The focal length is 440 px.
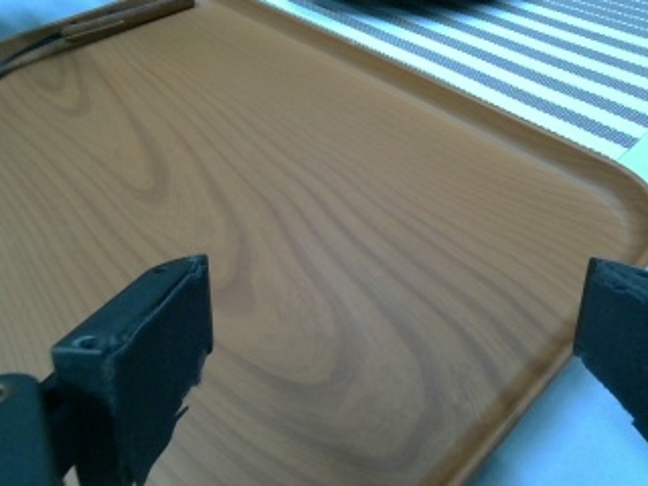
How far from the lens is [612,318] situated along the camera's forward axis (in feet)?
0.264

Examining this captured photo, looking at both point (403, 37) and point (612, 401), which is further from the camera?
point (403, 37)

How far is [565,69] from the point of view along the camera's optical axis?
9.64 inches

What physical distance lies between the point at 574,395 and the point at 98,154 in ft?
0.767

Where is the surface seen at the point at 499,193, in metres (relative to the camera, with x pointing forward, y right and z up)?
(0.181, 0.074, 0.021)

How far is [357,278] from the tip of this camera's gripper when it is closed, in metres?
0.050

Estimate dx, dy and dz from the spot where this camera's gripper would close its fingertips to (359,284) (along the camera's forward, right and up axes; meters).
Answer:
(0.048, -0.002, -0.007)

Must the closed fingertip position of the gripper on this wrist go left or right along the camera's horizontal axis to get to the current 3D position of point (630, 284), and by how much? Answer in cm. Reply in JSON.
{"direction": "right", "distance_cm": 4.0}

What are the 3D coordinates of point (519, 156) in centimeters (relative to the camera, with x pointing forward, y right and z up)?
(19.4, 8.8, 3.9)

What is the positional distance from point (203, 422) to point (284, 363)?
0.029 metres

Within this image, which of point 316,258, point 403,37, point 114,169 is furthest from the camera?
point 403,37

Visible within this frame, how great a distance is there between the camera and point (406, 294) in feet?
0.506

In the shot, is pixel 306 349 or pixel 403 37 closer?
pixel 306 349

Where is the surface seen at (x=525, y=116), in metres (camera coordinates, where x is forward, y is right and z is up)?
(0.220, 0.104, 0.065)

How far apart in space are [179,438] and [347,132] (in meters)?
0.153

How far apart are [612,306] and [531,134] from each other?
0.440 feet

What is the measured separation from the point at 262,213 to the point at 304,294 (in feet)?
0.153

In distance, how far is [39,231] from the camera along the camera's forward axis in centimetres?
19.7

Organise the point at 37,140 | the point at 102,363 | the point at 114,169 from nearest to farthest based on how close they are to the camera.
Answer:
the point at 102,363 → the point at 114,169 → the point at 37,140

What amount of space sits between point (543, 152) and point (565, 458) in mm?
127

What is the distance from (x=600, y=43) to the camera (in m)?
0.262

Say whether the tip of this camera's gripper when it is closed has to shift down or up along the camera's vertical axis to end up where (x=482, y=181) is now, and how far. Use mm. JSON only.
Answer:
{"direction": "up", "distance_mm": 35}

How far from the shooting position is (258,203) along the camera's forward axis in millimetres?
193

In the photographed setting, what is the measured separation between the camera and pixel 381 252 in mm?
168

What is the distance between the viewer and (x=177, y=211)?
19.6 cm

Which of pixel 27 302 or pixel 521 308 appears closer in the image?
pixel 521 308

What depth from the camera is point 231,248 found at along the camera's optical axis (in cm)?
17.8
